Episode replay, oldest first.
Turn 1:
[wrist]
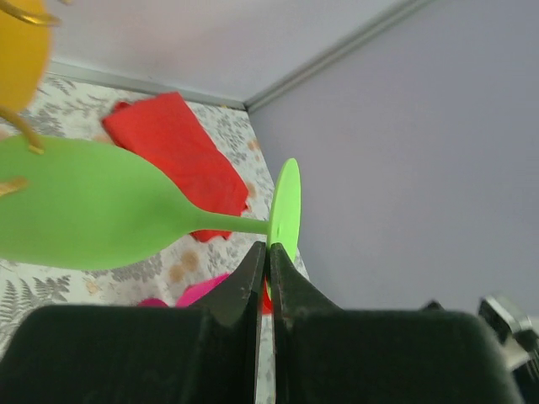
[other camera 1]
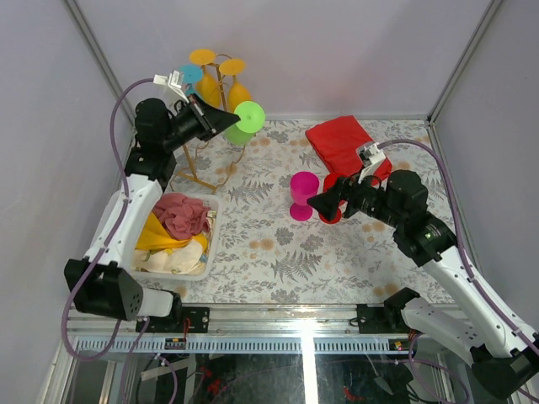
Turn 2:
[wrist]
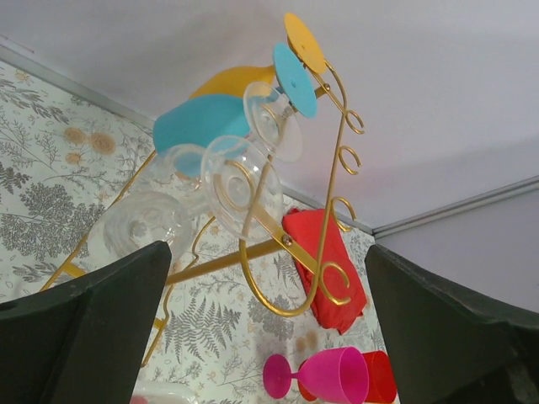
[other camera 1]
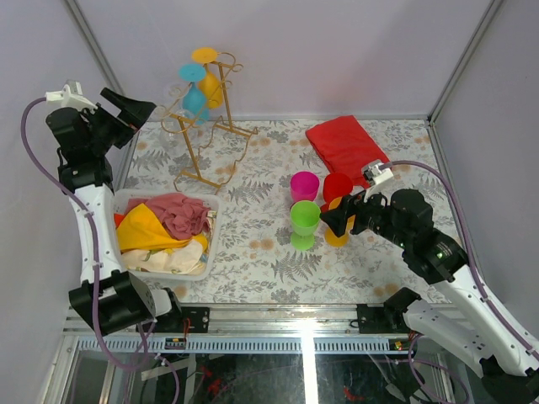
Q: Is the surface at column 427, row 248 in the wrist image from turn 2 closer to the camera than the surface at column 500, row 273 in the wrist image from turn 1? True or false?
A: False.
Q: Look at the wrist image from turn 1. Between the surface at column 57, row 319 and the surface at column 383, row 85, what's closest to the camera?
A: The surface at column 57, row 319.
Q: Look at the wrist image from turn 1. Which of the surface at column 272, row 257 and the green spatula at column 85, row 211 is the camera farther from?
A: The green spatula at column 85, row 211.
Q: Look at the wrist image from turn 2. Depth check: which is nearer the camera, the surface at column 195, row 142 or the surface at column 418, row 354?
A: The surface at column 418, row 354.
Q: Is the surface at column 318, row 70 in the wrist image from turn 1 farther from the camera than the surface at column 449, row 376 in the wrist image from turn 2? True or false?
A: True.
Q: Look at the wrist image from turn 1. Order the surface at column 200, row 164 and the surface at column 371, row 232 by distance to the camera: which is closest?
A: The surface at column 200, row 164.
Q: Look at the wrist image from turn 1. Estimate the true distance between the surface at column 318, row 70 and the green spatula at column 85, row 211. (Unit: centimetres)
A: 82.9 cm.
